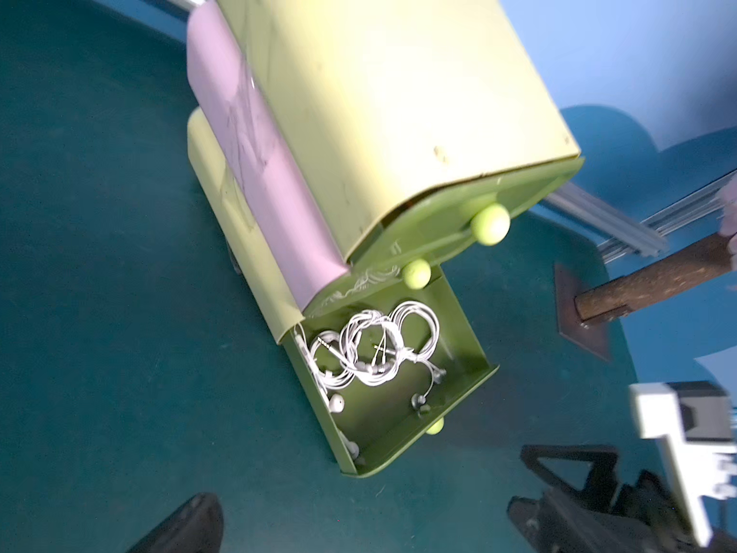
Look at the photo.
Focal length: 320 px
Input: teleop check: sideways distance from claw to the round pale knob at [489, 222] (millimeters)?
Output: 66 mm right
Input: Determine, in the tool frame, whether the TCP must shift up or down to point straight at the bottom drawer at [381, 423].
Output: down
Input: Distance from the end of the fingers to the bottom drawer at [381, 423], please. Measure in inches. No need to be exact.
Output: 9 in
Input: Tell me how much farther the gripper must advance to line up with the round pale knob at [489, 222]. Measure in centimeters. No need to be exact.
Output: 13 cm
